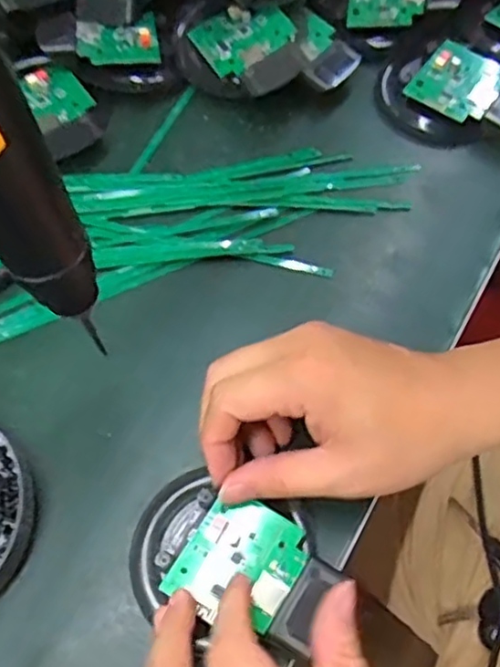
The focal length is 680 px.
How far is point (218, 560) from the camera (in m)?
0.321
